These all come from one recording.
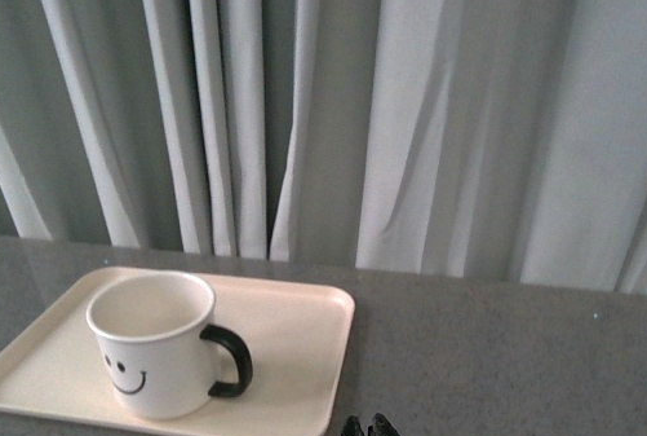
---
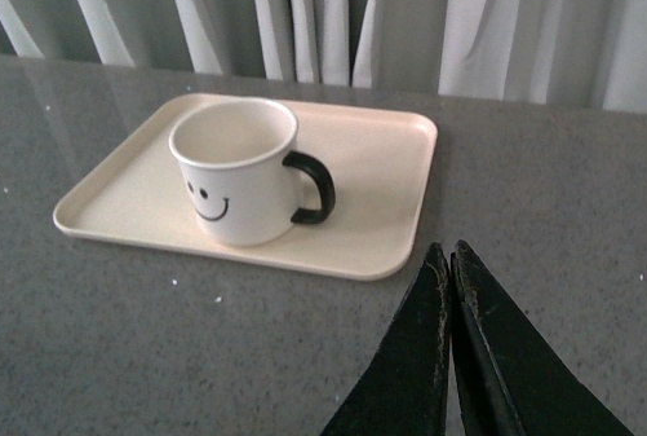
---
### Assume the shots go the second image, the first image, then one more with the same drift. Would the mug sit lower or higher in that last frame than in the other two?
Lower.

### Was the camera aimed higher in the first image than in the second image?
Yes.

